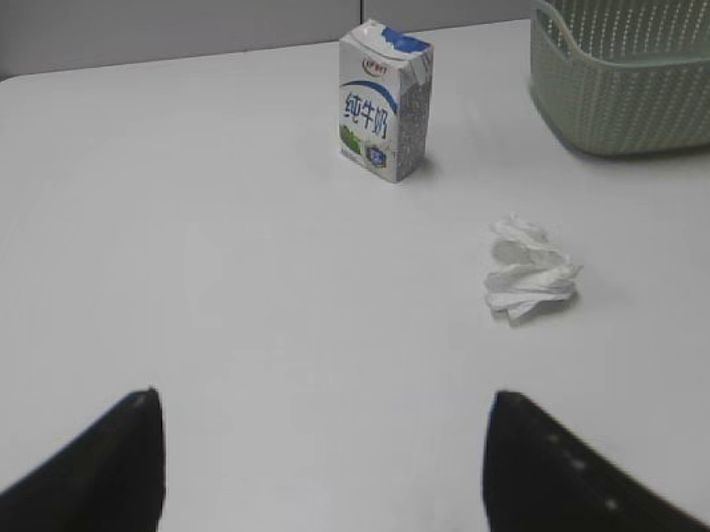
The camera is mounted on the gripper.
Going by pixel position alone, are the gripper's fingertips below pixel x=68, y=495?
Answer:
no
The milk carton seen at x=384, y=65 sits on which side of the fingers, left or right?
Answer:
right
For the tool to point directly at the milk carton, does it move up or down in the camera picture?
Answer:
up
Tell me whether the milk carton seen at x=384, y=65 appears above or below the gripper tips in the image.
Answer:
above
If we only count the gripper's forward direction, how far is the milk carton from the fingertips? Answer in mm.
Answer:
about 368 mm
